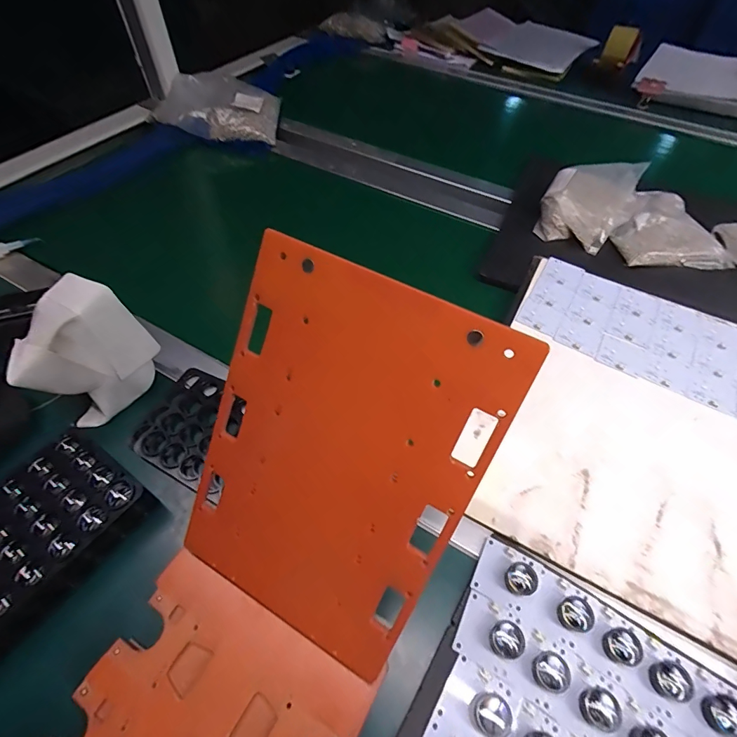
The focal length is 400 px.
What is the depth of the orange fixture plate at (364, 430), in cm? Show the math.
Endpoints: (408, 284), (271, 614)
Physical size ≈ 21.1 cm
Size in pixels = √((408 − 271)² + (614 − 284)²) = 357 px
Distance from the camera = focal length × physical size / size in pixels = 400 × 21.1 / 357 = 23.6 cm
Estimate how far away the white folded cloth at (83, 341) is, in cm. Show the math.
Endpoints: (32, 313), (150, 387)
Physical size ≈ 12.8 cm
Size in pixels = √((150 − 32)² + (387 − 313)²) = 139 px
Distance from the camera = focal length × physical size / size in pixels = 400 × 12.8 / 139 = 36.8 cm
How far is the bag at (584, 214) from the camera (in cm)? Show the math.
Endpoints: (533, 232), (649, 162)
Physical size ≈ 19.9 cm
Size in pixels = √((649 − 533)² + (232 − 162)²) = 135 px
Distance from the camera = focal length × physical size / size in pixels = 400 × 19.9 / 135 = 59.0 cm
